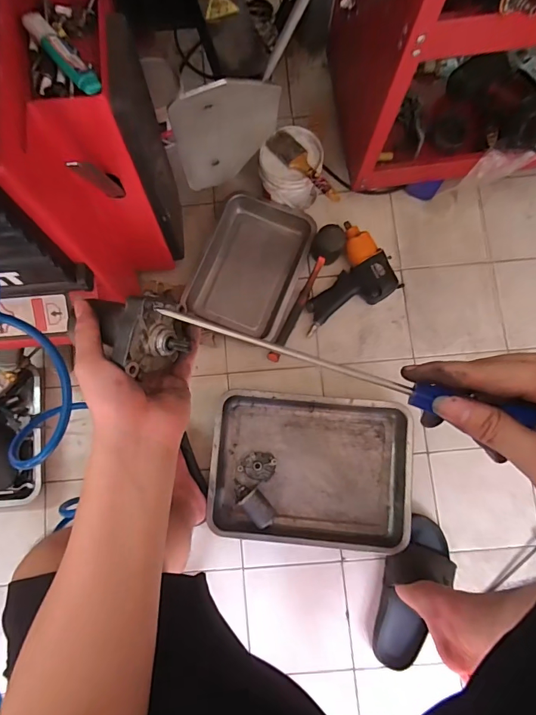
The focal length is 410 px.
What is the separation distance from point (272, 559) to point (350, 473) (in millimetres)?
240

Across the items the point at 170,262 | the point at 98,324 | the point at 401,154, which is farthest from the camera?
the point at 401,154

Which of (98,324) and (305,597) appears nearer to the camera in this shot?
(98,324)

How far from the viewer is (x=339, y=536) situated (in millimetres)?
823

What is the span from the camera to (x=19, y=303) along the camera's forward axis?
0.642 m

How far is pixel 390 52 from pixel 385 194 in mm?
374

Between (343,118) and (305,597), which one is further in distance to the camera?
(343,118)

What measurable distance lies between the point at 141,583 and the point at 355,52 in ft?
3.083

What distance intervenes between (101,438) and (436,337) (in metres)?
0.808

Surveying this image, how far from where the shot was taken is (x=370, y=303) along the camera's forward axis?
0.913 m

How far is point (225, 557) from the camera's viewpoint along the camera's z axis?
0.805m

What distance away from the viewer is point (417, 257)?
0.966 meters

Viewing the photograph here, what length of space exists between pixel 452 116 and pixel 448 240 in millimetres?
263

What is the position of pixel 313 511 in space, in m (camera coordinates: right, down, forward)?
(0.093, 0.321, 0.838)

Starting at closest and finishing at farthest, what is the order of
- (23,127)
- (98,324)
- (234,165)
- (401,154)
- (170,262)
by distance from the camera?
(98,324) < (23,127) < (234,165) < (170,262) < (401,154)

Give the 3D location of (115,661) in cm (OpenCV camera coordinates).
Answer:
(-10.7, 21.4, 26.9)

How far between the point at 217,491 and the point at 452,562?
48.3 centimetres

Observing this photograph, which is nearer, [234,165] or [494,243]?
[234,165]

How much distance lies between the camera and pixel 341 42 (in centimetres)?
90.0

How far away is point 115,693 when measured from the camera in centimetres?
26.5

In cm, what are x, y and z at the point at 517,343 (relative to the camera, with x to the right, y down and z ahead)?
(53.9, -2.5, 93.9)

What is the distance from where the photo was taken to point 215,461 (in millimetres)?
812

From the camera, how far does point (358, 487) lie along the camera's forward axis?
0.862 meters
